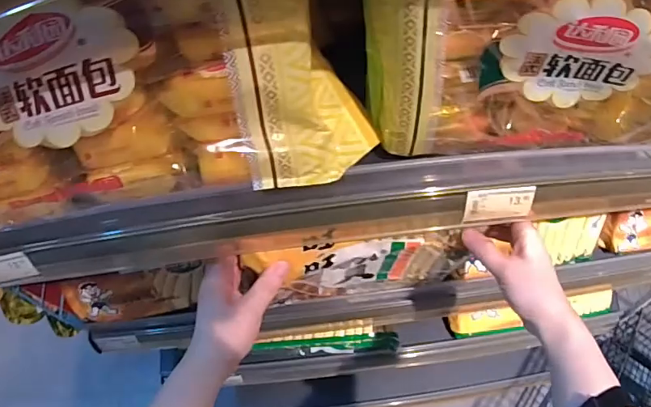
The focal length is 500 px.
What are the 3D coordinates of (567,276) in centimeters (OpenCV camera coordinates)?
(36.4, 8.9, 66.7)

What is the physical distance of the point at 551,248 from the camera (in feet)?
2.07

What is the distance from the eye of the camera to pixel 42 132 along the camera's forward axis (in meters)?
0.29

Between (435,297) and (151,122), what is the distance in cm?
43.3

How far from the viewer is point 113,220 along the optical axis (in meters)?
0.37

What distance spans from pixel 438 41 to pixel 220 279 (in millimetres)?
279

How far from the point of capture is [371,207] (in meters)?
0.42

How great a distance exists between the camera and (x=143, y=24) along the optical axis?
275 mm

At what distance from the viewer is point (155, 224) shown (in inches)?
15.02

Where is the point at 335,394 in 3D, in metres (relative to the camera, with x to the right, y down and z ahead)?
(0.045, 0.530, 1.342)

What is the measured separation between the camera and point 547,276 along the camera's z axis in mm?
408

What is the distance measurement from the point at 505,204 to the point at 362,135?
139 mm

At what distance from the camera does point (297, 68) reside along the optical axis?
30.4cm

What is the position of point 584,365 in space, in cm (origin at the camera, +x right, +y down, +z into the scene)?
(22.1, 11.6, 35.4)

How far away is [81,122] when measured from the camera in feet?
0.97
